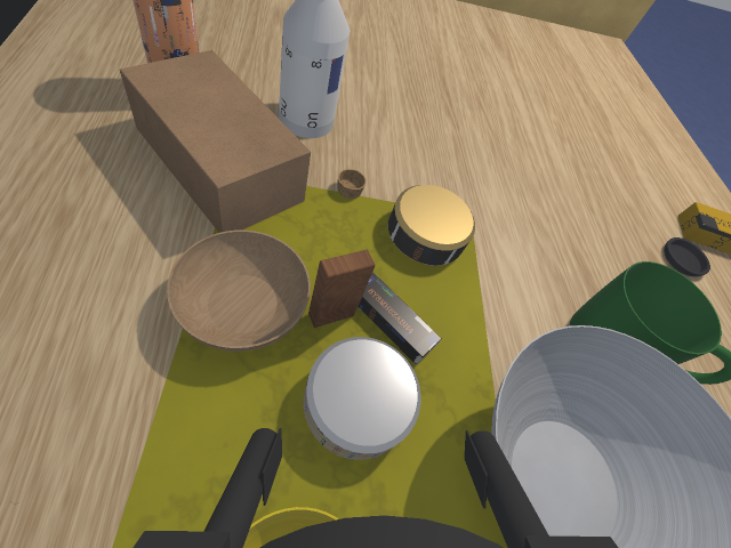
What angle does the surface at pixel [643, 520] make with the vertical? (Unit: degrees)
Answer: 42
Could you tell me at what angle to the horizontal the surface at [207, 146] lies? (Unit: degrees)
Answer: 0
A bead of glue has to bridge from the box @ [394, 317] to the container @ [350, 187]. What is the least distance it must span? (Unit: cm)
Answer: 9
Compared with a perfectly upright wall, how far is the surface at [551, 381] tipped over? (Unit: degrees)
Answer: 39
